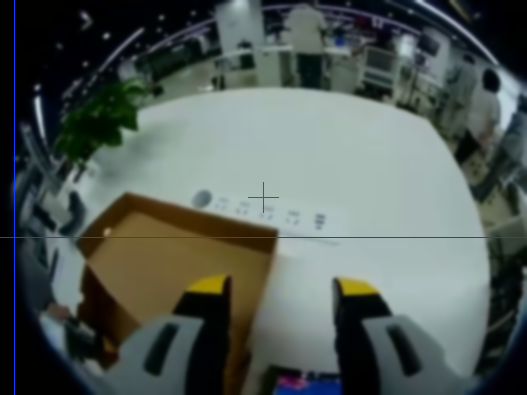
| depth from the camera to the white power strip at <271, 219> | 27 centimeters |
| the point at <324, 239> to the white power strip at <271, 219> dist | 9 centimeters |
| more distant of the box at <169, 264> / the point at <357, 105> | the point at <357, 105> |
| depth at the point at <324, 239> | 25 centimeters |
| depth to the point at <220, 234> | 21 centimeters |
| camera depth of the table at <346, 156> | 35 centimeters |
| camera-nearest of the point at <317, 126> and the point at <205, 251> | the point at <205, 251> |
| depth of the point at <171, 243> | 21 centimeters |
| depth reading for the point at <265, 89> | 61 centimeters |
